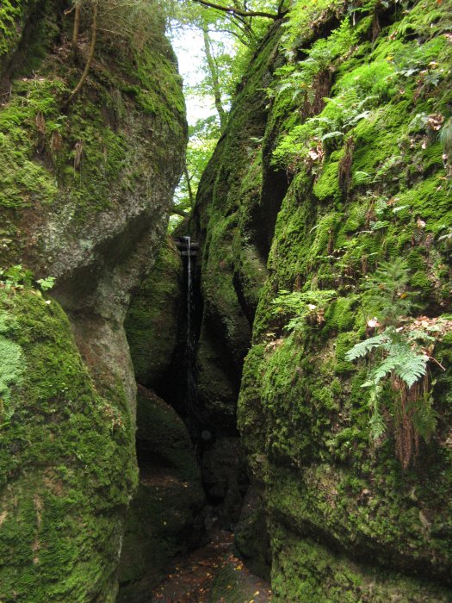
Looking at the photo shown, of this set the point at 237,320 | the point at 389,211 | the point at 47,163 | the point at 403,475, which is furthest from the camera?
the point at 237,320

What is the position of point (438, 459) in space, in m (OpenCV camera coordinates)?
(1.62, 1.21, 3.30)

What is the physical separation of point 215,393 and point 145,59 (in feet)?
23.7

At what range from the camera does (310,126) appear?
564cm

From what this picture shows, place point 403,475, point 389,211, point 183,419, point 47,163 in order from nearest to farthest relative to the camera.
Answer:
point 403,475 < point 389,211 < point 47,163 < point 183,419

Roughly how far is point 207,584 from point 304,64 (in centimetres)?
874

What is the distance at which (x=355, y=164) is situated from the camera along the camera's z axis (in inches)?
191

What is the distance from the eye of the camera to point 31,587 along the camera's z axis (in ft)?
12.9

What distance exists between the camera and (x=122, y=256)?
24.2 ft

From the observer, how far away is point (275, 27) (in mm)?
11078

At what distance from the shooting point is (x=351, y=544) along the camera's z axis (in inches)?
155

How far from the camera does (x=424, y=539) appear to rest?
3.37 meters

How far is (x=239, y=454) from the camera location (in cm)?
1045

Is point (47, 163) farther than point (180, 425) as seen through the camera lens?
No

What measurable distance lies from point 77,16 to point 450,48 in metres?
5.23

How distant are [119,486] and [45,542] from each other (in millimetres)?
1309

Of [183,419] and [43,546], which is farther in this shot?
[183,419]

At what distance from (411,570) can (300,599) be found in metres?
1.51

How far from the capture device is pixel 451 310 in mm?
3525

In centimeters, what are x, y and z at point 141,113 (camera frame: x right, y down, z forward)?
(-146, -326, 747)

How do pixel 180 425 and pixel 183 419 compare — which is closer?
pixel 180 425

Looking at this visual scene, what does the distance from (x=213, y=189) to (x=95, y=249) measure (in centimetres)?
596

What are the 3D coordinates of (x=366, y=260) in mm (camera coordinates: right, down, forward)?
(1415, -412, 4352)
